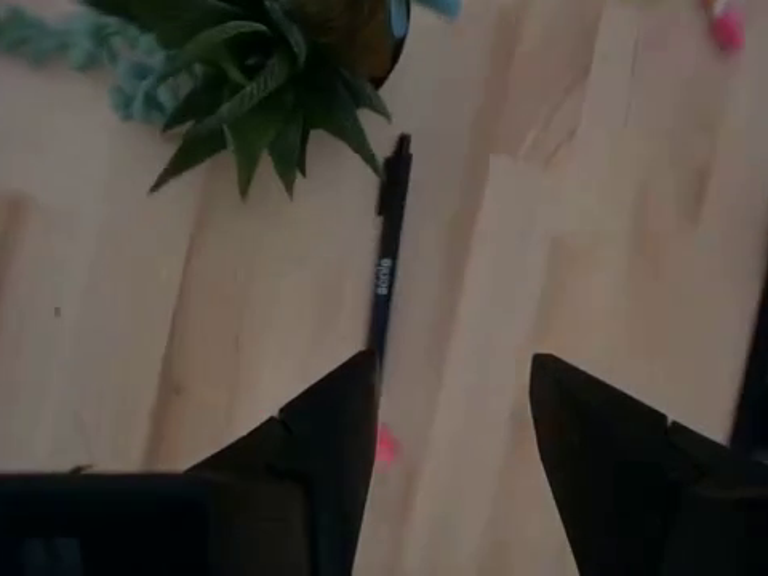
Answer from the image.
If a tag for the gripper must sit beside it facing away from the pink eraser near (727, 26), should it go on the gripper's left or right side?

Left.

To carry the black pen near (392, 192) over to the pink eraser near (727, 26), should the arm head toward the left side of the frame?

No.

